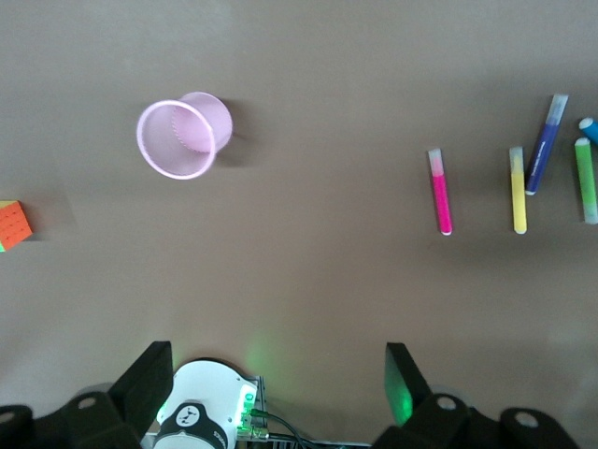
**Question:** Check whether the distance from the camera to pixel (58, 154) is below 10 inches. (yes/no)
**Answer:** no

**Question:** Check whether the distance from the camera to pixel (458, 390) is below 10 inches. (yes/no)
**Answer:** no

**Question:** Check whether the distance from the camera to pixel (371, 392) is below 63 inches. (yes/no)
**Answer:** yes

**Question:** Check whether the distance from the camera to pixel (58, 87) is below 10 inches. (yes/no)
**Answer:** no

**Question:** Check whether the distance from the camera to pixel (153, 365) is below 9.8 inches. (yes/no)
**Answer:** yes

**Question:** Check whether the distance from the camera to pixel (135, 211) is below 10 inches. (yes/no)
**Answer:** no

